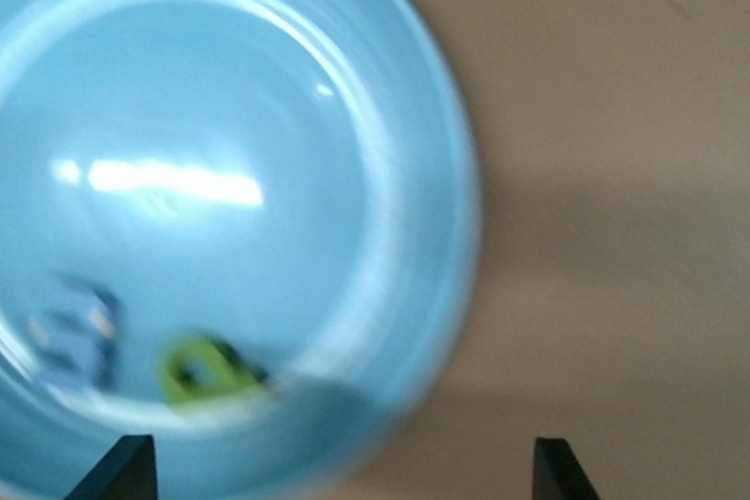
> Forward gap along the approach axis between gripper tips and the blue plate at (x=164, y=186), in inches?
approx. 2.2 in
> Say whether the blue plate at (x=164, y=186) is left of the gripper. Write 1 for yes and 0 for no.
1
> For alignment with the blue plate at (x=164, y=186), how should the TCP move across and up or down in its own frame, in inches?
left by 2.5 in, up by 2.9 in
